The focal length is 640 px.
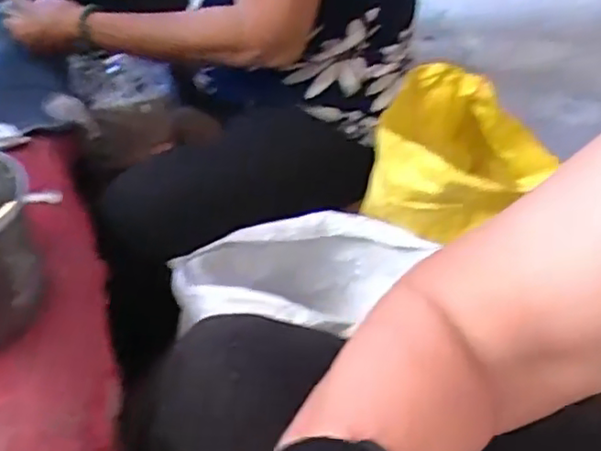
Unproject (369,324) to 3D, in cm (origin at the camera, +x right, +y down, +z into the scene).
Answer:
(3.3, 4.8, 30.7)

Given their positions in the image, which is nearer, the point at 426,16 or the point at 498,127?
the point at 498,127

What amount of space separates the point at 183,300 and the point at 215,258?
0.12 m

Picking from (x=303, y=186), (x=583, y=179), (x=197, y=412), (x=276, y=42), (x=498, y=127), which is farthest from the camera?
(x=303, y=186)

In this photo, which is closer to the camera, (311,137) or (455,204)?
(455,204)

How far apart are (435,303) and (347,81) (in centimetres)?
51.9

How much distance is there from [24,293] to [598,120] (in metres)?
1.71

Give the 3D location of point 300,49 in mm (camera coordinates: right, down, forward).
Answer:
(-1, -211, 768)

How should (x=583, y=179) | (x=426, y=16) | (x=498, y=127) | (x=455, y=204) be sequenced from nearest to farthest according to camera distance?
1. (x=583, y=179)
2. (x=455, y=204)
3. (x=498, y=127)
4. (x=426, y=16)

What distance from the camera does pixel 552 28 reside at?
7.417 feet

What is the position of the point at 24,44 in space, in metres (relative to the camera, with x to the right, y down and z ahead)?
(-0.336, -0.220, 0.761)

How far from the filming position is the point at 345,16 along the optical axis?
2.452 ft

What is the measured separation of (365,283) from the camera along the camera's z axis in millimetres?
656

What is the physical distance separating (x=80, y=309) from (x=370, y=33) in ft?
1.65

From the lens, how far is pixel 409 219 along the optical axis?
585 mm

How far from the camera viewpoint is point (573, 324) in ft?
0.84

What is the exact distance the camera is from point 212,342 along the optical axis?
0.37 meters

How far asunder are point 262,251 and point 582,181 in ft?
1.22

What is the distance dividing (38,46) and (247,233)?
0.39 metres

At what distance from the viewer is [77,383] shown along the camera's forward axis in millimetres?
376

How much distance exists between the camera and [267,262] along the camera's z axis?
0.61m

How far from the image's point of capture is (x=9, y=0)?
744mm

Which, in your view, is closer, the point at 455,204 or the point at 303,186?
the point at 455,204
